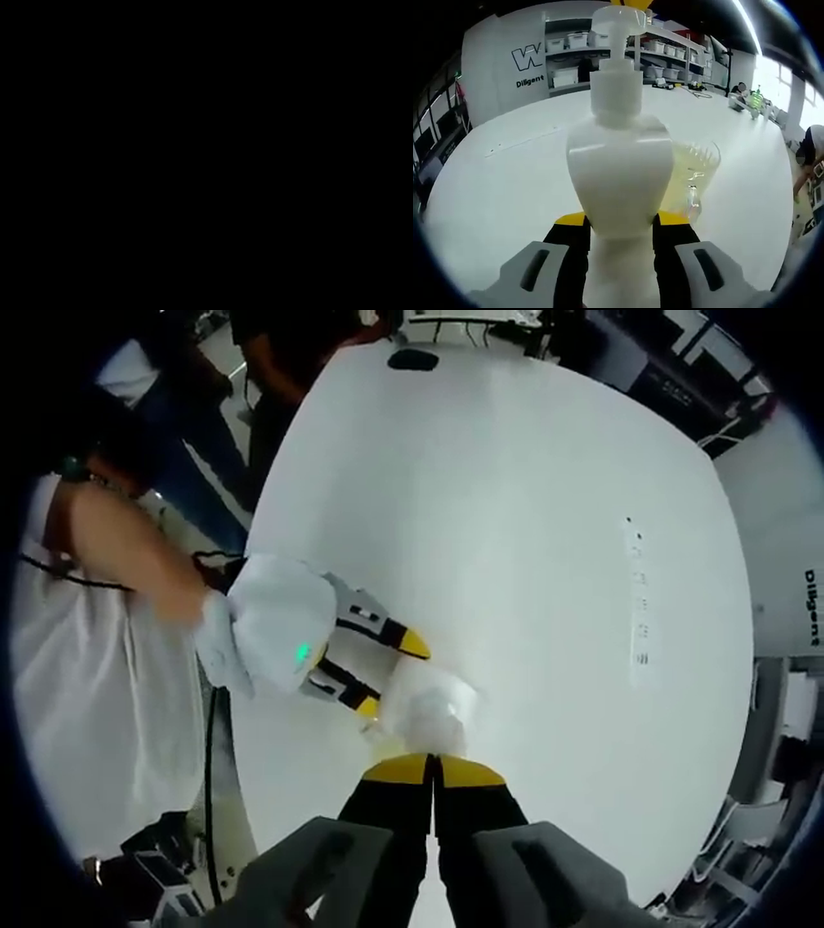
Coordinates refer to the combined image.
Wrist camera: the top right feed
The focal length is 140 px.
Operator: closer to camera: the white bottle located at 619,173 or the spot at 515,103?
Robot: the white bottle located at 619,173
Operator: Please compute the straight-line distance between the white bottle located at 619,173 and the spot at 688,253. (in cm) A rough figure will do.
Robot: approximately 6 centimeters
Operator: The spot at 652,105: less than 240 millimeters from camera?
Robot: no
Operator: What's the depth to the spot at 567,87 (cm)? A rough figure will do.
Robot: approximately 177 centimeters
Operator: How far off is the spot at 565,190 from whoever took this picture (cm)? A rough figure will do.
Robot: approximately 19 centimeters
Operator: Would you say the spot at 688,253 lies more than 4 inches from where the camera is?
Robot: no
